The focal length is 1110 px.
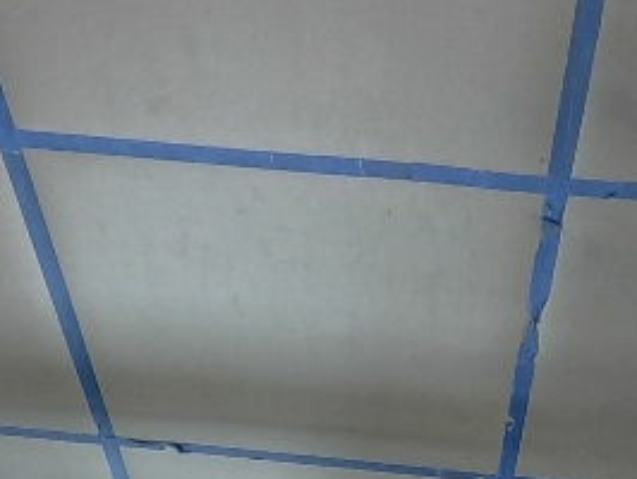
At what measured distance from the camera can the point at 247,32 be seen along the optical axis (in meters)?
0.441

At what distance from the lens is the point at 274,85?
0.457 m

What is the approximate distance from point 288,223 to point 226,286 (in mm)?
59

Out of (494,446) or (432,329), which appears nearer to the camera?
(432,329)

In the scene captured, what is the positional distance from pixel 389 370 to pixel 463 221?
119mm

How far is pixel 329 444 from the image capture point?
64.3 cm

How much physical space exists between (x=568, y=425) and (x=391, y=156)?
21.0cm

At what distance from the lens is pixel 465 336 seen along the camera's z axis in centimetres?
55.3

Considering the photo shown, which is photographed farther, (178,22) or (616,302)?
(616,302)

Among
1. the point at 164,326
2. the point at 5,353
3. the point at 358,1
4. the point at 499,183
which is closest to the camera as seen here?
the point at 358,1

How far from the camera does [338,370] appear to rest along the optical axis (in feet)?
1.930

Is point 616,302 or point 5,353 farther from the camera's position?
point 5,353

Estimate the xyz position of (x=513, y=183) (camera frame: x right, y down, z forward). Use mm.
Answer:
(83, -24, 474)

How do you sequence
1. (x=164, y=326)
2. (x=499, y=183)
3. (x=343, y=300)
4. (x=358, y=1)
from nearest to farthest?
(x=358, y=1) < (x=499, y=183) < (x=343, y=300) < (x=164, y=326)

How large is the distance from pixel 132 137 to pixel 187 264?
7.9 centimetres

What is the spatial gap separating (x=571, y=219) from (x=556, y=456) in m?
0.189

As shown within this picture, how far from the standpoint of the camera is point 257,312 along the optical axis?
563 mm

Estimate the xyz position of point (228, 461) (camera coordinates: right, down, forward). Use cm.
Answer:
(-5.5, 13.5, 67.3)

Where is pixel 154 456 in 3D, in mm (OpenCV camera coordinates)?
(-101, 134, 680)

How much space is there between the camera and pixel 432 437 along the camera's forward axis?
621mm

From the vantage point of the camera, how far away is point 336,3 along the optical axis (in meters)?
0.424

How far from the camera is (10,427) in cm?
68.0

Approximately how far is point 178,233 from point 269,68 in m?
0.112
